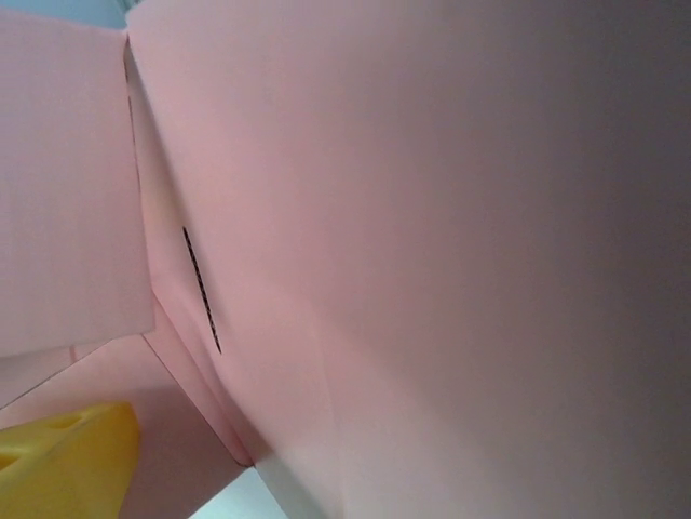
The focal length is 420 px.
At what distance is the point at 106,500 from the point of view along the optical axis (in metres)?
0.082

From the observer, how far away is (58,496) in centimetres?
6.9

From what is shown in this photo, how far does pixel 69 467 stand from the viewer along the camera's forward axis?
7.1 cm

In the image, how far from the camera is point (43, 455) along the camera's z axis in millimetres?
67

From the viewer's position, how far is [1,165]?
0.250 ft

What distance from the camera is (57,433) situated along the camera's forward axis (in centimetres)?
7.4

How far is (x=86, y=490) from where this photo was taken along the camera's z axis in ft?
0.248

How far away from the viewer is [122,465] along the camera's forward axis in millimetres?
88

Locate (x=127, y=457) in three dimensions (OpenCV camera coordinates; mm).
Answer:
(-47, 43, 90)

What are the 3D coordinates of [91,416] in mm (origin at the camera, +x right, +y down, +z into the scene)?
(-49, 30, 80)

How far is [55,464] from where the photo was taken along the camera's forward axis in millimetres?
68
